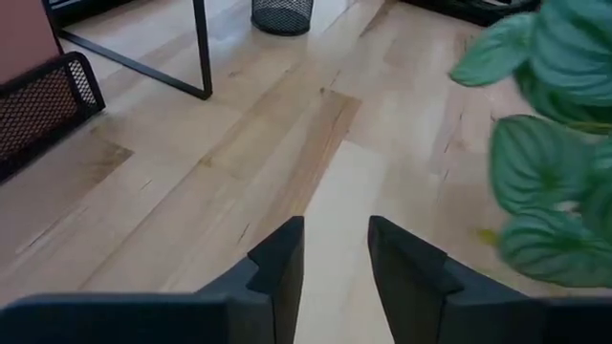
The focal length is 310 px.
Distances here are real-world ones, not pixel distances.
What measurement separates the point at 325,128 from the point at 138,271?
0.192m

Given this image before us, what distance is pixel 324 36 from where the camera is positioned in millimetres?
424

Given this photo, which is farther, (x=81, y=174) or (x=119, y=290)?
(x=81, y=174)

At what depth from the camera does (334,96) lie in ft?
1.088

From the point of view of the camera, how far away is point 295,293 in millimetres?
83

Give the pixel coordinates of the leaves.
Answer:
(554,163)

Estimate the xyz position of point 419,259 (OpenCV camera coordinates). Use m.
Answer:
(0.026, 0.020, 0.072)

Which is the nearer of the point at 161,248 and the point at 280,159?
the point at 161,248

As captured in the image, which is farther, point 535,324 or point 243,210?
point 243,210

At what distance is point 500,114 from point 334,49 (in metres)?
0.219

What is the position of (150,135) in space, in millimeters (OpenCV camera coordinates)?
(-132, -34, 257)

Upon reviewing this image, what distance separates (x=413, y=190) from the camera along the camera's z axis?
260 mm

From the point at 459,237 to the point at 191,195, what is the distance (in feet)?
0.666

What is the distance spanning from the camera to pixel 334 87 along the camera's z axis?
0.345 m

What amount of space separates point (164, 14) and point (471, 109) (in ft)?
1.318

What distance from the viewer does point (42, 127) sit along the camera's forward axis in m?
0.225

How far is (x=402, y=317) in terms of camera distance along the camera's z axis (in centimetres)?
7.8

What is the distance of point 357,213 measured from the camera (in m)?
0.236
